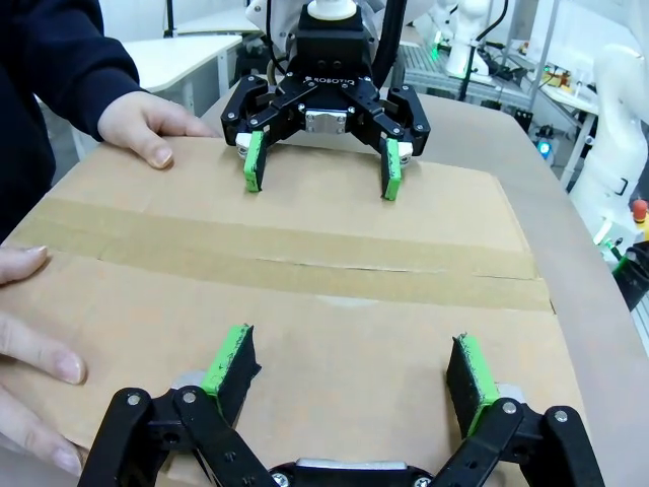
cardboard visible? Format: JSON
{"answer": true}
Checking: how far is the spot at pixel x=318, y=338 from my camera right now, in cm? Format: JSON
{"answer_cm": 16.0}
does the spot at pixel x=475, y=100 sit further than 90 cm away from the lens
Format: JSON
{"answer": true}
